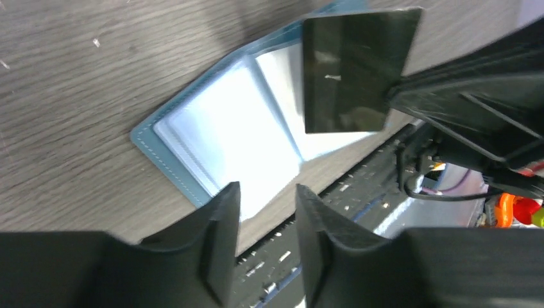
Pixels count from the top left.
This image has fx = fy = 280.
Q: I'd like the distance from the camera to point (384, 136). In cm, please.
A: From the viewpoint of this photo, point (384, 136) is 31 cm away.
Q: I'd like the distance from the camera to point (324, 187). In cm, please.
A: From the viewpoint of this photo, point (324, 187) is 27 cm away.
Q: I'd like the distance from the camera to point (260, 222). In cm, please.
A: From the viewpoint of this photo, point (260, 222) is 23 cm away.
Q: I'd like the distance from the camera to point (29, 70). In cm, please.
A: From the viewpoint of this photo, point (29, 70) is 12 cm away.
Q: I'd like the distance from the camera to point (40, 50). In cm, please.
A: From the viewpoint of this photo, point (40, 50) is 12 cm away.
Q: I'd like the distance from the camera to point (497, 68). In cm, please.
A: From the viewpoint of this photo, point (497, 68) is 13 cm away.
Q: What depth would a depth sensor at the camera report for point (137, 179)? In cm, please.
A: Point (137, 179) has a depth from the camera of 16 cm.
